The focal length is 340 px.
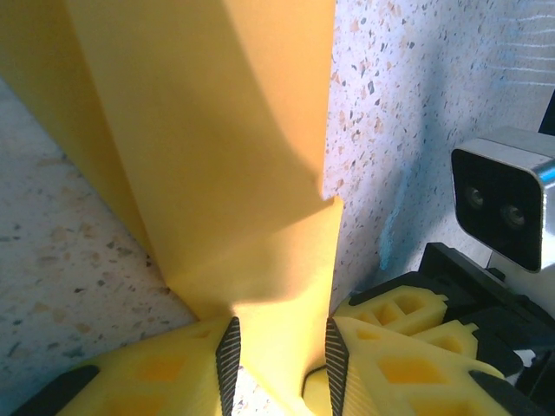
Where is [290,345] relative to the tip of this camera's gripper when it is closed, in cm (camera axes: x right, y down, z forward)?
(0.3, 1.3, 2.3)

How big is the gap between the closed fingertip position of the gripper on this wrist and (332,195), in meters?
0.047

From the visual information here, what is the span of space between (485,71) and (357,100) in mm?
138

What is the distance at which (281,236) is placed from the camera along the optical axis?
94mm

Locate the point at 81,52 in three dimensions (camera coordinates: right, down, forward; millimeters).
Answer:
(-29, -23, 48)

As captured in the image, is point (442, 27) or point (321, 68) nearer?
point (321, 68)

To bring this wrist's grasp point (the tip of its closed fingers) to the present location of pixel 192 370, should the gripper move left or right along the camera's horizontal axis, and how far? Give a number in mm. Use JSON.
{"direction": "left", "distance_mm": 17}

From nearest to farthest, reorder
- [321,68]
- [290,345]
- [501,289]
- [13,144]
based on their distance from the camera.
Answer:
[13,144] < [321,68] < [290,345] < [501,289]

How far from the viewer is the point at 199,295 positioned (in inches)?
3.20

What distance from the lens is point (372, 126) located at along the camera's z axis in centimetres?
11.9

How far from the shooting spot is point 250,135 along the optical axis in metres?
0.076

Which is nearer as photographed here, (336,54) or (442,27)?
(336,54)

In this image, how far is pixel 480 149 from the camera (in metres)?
0.123

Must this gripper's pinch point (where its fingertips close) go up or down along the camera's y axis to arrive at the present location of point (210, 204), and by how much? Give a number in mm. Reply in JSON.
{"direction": "up", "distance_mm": 35}

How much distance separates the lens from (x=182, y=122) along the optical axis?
6.4 centimetres

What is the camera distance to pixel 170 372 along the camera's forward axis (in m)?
0.068

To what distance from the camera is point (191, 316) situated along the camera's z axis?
0.083 meters

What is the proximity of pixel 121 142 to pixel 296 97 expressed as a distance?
1.75 inches

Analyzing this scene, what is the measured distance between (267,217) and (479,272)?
0.117m

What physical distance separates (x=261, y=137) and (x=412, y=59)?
0.079 m

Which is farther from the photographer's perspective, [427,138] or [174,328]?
[427,138]

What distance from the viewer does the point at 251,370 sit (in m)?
0.110

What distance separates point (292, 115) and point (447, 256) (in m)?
0.120

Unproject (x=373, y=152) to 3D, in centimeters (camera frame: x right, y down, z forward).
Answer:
(3.6, -2.1, 12.5)

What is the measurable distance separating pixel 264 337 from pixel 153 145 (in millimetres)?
71

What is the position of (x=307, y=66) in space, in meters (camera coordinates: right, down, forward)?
(0.007, -0.035, 0.084)

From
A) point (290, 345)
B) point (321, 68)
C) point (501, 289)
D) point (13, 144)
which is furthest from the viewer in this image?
point (501, 289)
